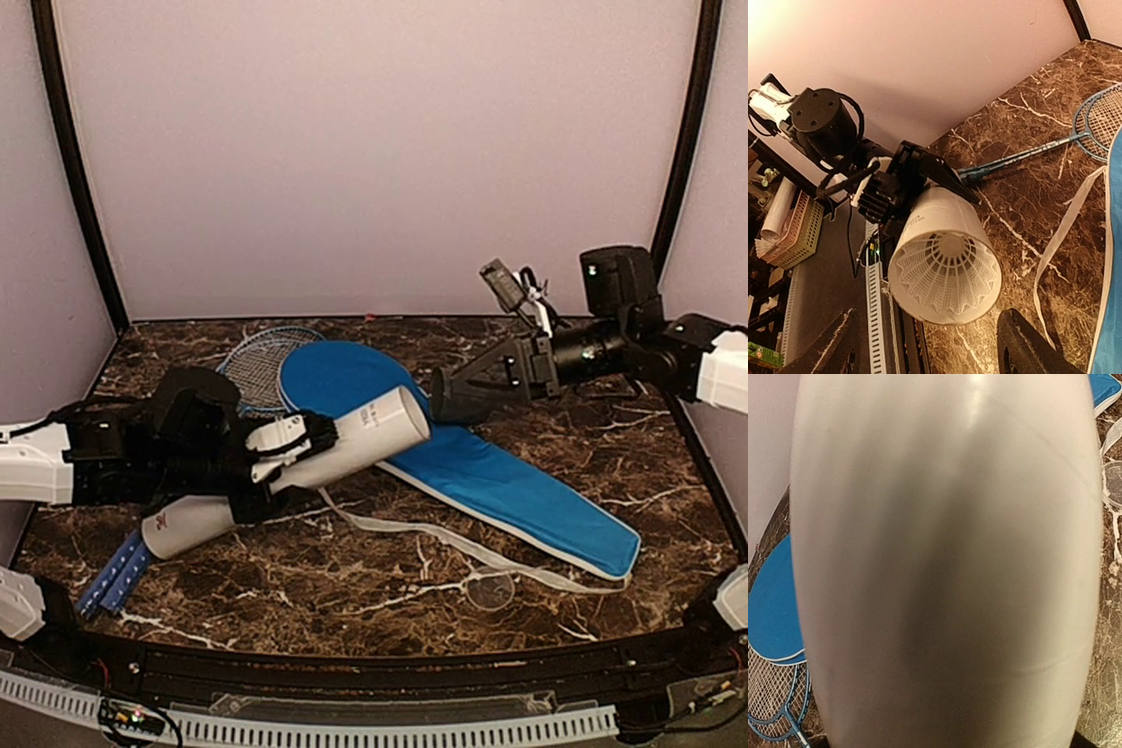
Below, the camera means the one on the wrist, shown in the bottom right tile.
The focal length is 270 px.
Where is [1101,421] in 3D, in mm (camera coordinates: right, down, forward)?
(223, -190, 279)

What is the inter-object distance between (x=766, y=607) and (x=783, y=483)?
34.1 centimetres

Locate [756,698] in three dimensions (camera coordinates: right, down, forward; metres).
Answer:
(-0.288, 0.218, 0.323)

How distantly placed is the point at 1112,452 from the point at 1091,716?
0.29 metres

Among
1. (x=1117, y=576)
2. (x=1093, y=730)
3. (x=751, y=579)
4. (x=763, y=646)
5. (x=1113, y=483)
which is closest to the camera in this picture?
(x=1093, y=730)

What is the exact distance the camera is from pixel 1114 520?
229 mm

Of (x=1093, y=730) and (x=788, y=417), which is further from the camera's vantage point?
(x=788, y=417)

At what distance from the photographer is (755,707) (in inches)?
12.41

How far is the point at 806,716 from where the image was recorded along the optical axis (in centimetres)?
28.0

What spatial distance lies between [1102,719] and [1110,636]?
7.5 centimetres

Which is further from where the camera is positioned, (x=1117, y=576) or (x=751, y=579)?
(x=751, y=579)

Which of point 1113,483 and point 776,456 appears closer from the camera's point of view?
point 1113,483

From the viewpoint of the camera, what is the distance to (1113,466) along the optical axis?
24.9cm

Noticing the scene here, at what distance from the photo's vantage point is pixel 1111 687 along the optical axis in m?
0.18

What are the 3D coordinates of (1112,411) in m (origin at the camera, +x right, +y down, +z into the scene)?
(0.246, -0.211, 0.276)

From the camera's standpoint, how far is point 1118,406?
10.85 inches

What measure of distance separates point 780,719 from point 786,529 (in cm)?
32.9

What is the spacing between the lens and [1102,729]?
0.16 metres

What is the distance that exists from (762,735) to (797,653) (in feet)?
0.58

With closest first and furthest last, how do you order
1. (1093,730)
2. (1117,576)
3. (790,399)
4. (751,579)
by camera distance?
(1093,730)
(1117,576)
(751,579)
(790,399)

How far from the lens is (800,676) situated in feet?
0.99

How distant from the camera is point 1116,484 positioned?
0.792 ft

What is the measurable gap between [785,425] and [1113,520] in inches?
26.00
